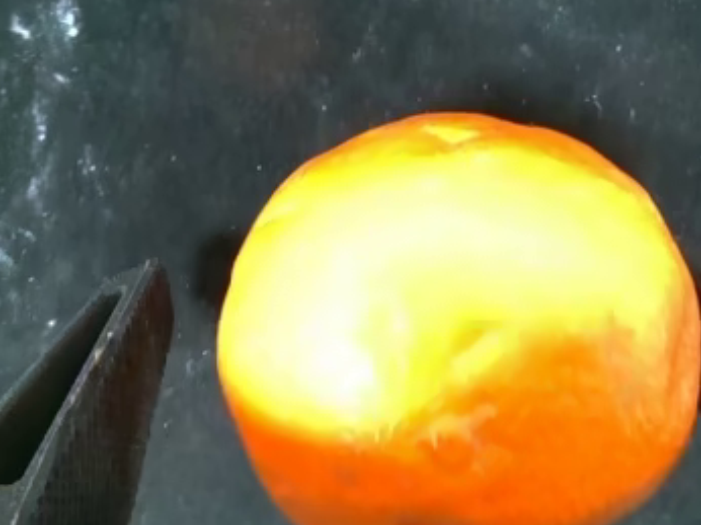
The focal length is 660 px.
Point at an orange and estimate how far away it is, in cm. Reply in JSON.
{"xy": [460, 323], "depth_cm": 7.0}
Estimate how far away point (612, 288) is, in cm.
7.2
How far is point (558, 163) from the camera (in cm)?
7.8
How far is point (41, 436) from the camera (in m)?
0.08
